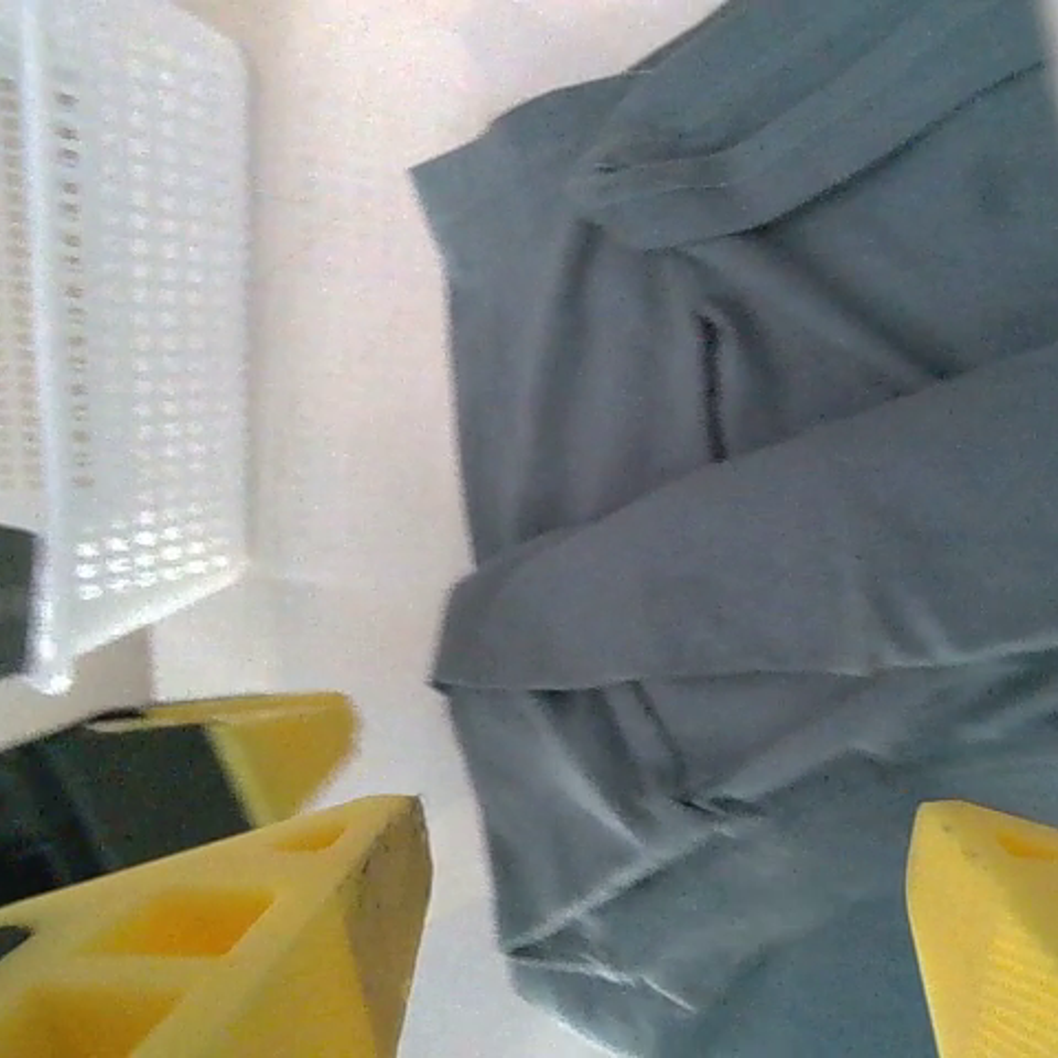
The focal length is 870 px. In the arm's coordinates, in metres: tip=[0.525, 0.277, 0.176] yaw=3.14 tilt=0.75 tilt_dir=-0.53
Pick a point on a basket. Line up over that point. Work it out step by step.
Basket: pixel (89, 331)
Where the gripper would land: (1055, 613)
Error right in the picture ≈ -0.366 m
Error up in the picture ≈ 0.084 m
Picture right, in the arm's axes = (cos(yaw), sin(yaw)) = (cos(3.14), sin(3.14)) = (-1.000, 0.002)
Picture up, in the arm's axes = (-sin(yaw), cos(yaw)) = (-0.002, -1.000)
Move = error right × picture right + error up × picture up = -0.366 × (-1.000, 0.002) + 0.084 × (-0.002, -1.000) = (0.366, -0.085) m
New position = tip + move = (0.525, 0.277) + (0.366, -0.085) = (0.891, 0.192) m
Length of the move = √(0.366² + (-0.085)²) = 0.376 m
Lined up to begin with (within 0.02 m)? 0.376 ≥ 0.02, so no
